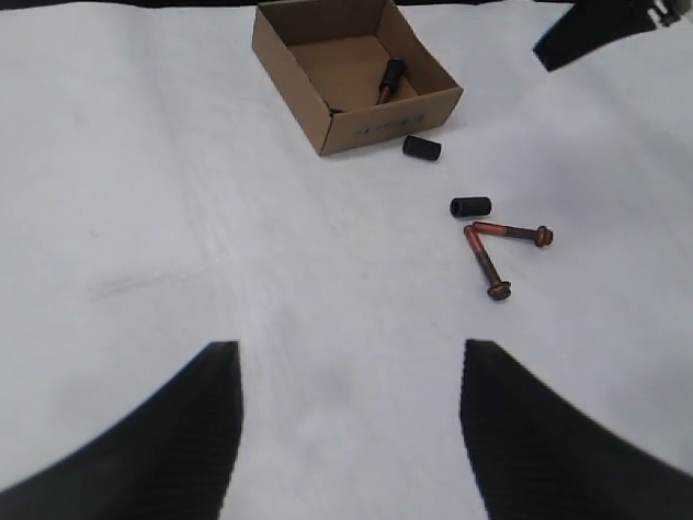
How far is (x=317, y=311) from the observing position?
0.408 m

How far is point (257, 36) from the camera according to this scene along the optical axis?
0.513 metres

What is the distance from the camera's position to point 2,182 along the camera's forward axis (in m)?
0.392

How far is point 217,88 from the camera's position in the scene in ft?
1.616

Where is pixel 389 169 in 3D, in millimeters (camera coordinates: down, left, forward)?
(-84, -40, 501)

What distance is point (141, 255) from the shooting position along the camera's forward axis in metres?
0.394

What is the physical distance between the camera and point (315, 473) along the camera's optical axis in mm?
352

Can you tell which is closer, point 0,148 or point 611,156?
point 0,148

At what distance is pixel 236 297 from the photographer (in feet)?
1.301

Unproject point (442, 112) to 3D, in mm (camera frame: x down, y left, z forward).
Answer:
(-145, -94, 526)

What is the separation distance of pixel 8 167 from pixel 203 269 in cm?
16.1

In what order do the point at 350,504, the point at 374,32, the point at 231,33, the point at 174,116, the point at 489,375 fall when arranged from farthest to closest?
the point at 374,32 > the point at 231,33 > the point at 174,116 > the point at 350,504 > the point at 489,375

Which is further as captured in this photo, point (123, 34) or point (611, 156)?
point (611, 156)

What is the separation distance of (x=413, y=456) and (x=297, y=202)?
21.6cm

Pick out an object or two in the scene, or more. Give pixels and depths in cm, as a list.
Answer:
- box [388, 124]: 49.4 cm

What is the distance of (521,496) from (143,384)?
1.049 feet

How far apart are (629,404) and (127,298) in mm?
390

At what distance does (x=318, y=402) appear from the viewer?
0.375m
